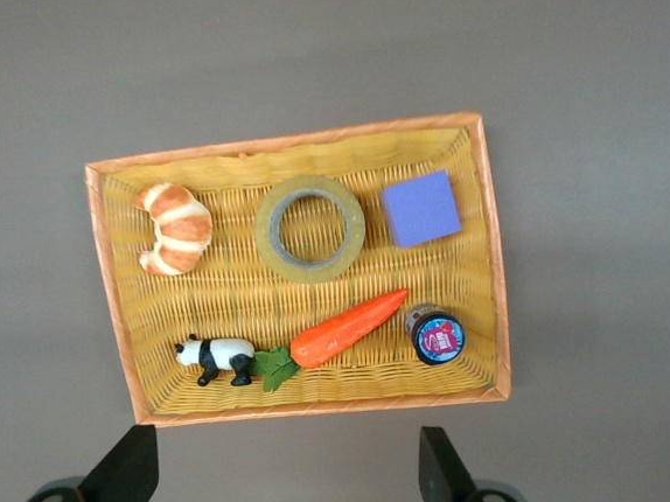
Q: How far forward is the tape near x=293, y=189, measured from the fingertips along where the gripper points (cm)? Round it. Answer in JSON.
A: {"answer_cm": 30}
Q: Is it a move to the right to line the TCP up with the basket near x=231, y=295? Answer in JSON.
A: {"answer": false}
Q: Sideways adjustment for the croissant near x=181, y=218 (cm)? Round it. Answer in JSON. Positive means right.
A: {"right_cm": -13}
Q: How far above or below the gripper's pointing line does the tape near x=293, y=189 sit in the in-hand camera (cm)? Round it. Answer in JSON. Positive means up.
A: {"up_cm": 13}
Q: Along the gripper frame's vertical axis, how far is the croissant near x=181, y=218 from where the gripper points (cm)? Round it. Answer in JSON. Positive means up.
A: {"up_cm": 10}
